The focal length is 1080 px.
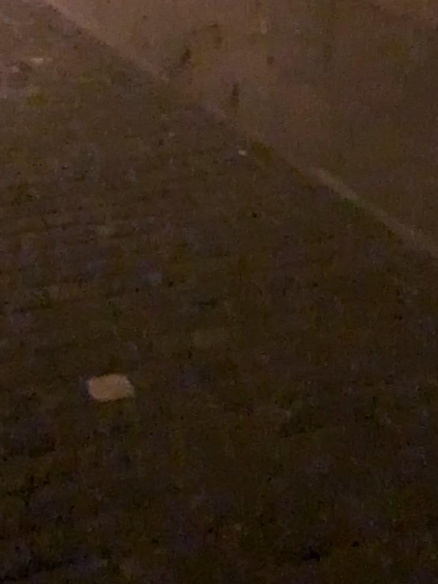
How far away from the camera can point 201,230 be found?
3060 millimetres

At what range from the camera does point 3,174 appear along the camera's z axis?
3.41 m

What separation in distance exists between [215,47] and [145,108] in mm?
355

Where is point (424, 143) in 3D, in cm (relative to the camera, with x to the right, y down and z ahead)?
(58, -41, 298)

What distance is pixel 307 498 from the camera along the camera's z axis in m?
2.06

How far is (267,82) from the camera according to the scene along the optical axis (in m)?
3.72

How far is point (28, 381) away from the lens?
2381 millimetres

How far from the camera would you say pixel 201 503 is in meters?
2.05

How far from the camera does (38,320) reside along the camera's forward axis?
2.60 meters

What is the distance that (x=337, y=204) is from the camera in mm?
3244

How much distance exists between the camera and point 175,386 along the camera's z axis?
2.38 meters

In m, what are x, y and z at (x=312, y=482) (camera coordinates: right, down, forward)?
(0.18, 0.36, 2.10)

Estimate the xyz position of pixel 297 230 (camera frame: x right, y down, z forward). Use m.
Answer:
(0.22, -0.18, 3.07)
